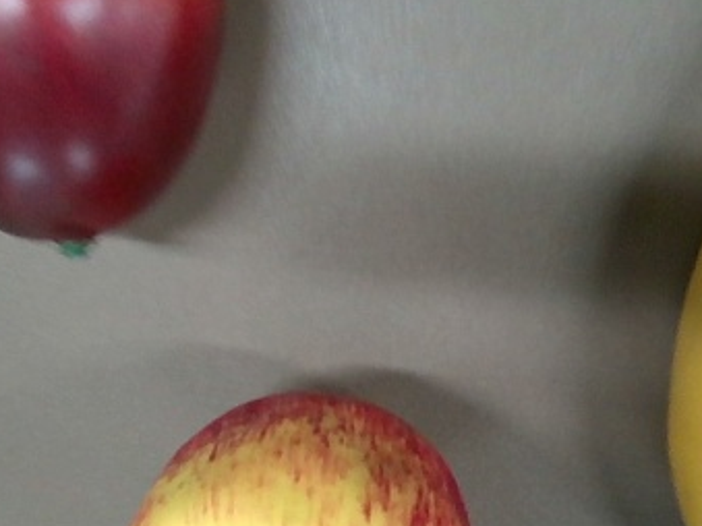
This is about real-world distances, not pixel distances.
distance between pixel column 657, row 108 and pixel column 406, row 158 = 6 cm
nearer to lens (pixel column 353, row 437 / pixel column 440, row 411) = pixel column 353, row 437
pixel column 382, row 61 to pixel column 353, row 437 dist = 9 cm
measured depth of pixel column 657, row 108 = 18 cm
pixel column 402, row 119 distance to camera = 19 cm
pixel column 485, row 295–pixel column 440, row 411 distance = 3 cm
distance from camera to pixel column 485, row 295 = 19 cm
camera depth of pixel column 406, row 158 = 19 cm
